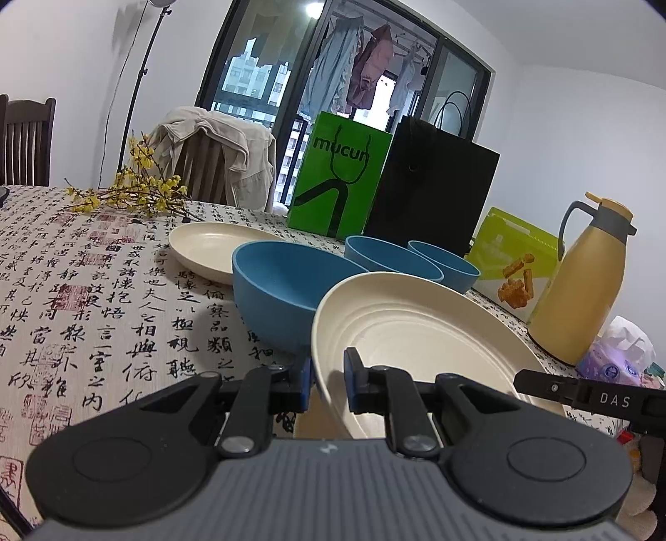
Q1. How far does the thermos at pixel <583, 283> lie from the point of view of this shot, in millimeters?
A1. 433

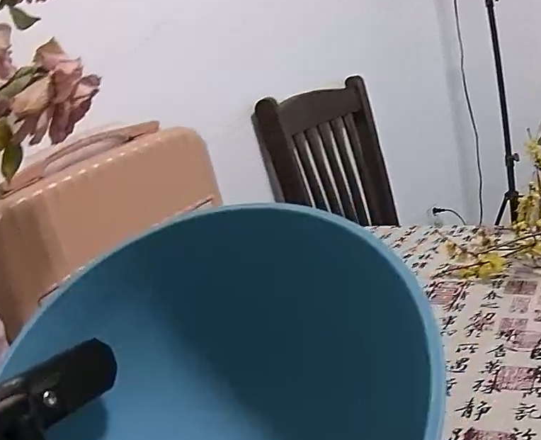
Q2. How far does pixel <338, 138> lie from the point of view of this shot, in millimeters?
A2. 1246

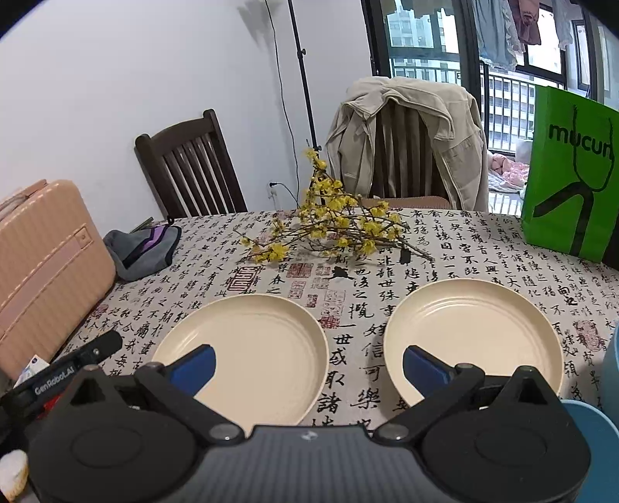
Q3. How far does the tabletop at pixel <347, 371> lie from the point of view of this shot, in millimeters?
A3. 288

